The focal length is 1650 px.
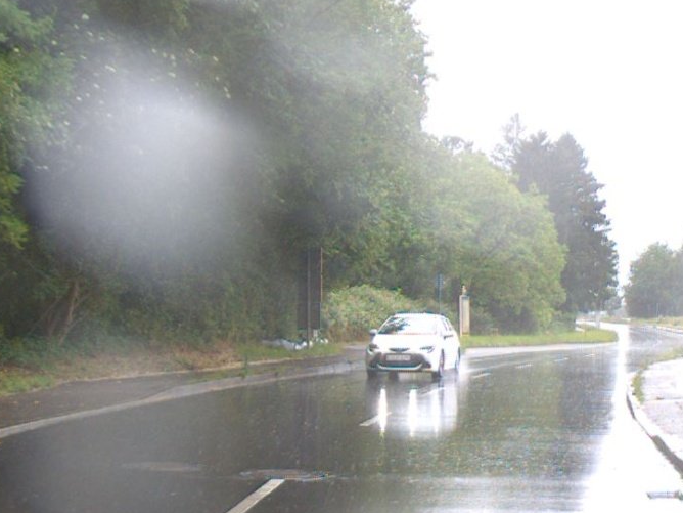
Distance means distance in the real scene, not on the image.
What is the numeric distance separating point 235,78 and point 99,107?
6487mm

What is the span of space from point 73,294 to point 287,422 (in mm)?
19523

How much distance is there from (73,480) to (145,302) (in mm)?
5664

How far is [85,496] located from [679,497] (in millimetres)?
18888

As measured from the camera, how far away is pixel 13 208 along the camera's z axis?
26.2m

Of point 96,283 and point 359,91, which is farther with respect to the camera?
point 359,91

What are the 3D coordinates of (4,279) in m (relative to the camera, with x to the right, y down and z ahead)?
(-5.55, 0.36, 27.82)

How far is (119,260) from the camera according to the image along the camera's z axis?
3237 cm

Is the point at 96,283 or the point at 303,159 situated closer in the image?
the point at 96,283

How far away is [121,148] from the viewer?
27676mm

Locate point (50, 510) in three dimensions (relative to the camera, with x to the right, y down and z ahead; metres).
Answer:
(-5.11, 4.25, 29.49)

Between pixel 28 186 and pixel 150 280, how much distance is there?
8.07 m

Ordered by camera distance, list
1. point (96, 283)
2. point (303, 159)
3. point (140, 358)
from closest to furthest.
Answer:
point (96, 283) → point (140, 358) → point (303, 159)

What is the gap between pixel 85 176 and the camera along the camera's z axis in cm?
2791

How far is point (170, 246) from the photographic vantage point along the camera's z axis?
35285 mm

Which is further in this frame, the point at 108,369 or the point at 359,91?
the point at 359,91

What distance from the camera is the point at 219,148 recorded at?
3374 centimetres

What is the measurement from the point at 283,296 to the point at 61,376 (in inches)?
737

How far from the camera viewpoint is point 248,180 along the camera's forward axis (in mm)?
40123

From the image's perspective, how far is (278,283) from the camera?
46657 millimetres

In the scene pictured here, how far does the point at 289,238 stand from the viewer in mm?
44683

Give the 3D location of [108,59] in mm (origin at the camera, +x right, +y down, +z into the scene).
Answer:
(-3797, -3058, 27584)

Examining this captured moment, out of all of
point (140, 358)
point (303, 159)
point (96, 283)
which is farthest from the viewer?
point (303, 159)
